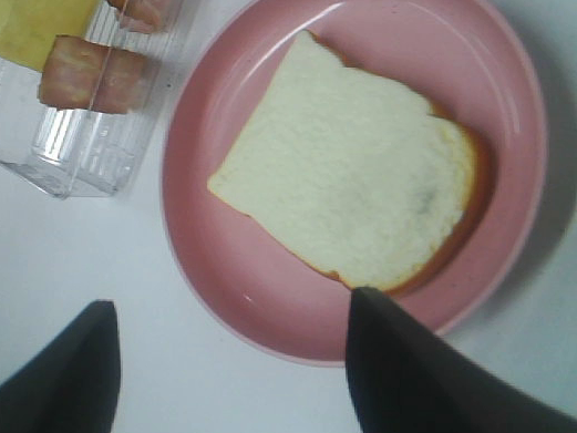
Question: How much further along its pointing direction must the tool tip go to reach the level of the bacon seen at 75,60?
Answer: 24.4 centimetres

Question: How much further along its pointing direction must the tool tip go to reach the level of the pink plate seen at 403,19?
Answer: 19.4 centimetres

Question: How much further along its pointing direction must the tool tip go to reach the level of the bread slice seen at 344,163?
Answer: 16.0 centimetres

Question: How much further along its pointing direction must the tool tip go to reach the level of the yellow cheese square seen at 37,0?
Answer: 36.0 centimetres

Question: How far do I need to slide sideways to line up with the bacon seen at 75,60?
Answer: Left by 8.4 centimetres

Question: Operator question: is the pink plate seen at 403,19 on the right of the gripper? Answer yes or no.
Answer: Yes

